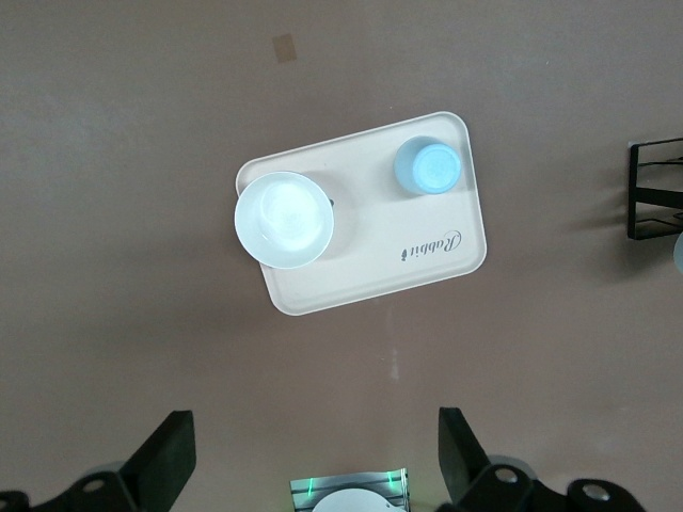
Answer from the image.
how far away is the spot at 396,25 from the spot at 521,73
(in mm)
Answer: approx. 169 millimetres
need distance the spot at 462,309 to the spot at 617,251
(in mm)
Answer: approx. 235 millimetres
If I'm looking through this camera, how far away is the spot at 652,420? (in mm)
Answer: approx. 659 millimetres
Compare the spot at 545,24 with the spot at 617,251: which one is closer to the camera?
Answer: the spot at 545,24
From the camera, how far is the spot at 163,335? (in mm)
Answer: approx. 594 millimetres
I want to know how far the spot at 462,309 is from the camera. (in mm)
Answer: approx. 600 millimetres
